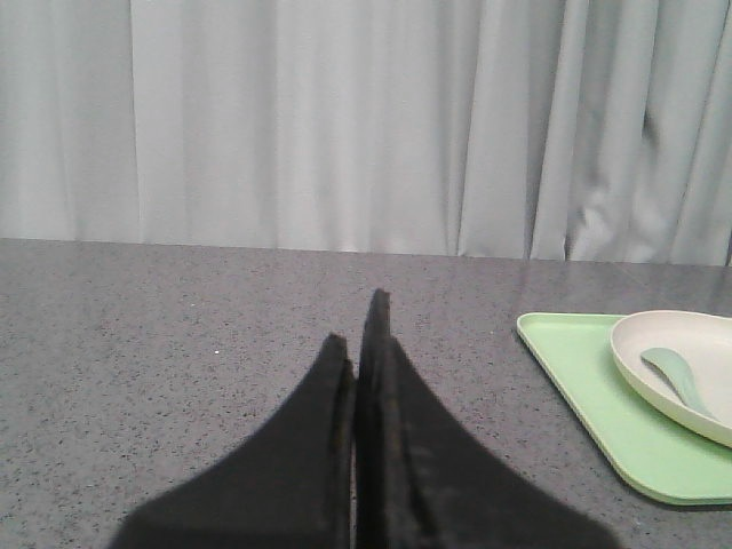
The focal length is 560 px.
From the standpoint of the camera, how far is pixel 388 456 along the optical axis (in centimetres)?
8.0

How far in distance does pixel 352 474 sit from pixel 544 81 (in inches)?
28.36

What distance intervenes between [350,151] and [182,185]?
0.741ft

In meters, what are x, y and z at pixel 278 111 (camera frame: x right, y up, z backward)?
(-0.113, 0.176, -0.720)

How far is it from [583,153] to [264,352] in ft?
1.749

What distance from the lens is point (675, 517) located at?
372 millimetres

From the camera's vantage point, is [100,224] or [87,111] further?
[100,224]

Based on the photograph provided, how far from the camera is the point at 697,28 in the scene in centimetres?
73.7

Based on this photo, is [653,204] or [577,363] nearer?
[577,363]

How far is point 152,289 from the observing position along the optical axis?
63.3 centimetres

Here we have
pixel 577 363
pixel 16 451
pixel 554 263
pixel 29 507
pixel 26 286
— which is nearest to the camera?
pixel 29 507

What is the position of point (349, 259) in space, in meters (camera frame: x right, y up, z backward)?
(-0.024, -0.014, -0.773)

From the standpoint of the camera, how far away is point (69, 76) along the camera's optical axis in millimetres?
680

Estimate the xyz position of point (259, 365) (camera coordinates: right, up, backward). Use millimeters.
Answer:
(-97, -105, -505)

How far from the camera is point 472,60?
2.370ft

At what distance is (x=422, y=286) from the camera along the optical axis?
70.2 centimetres

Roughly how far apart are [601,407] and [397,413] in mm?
451

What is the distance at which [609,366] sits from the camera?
1.790 feet

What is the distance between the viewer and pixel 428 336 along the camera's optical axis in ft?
1.897

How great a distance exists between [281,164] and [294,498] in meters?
0.705

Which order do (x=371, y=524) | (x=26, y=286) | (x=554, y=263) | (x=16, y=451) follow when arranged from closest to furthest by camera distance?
(x=371, y=524) → (x=16, y=451) → (x=26, y=286) → (x=554, y=263)

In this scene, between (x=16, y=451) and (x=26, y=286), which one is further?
(x=26, y=286)

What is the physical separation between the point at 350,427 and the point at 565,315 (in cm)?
56.5
